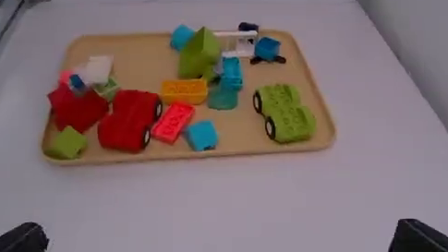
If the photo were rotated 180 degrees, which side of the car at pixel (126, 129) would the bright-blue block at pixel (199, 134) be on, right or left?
Left
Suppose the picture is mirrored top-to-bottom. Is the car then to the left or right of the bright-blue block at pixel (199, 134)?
Left
